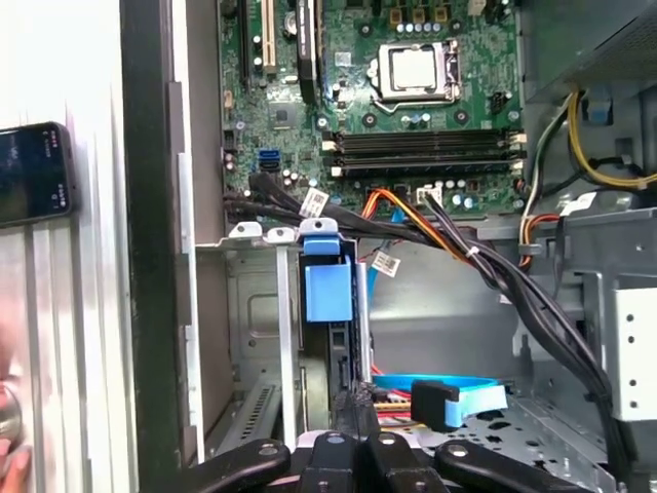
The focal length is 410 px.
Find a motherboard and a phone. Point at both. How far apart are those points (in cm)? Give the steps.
Motherboard: at (352, 98), depth ≈ 33.0 cm
Phone: at (37, 187), depth ≈ 33.2 cm
Offset in the image plane ≈ 27.0 cm
Depth offset = 33.2 - 33.0 = 0.2 cm
Total distance = √(offset in the image plane² + depth offset²) = √(27.0² + 0.2²) = 27.0 cm
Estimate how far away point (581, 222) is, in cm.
25.3
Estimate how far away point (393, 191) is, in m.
0.32
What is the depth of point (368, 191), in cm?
30.9
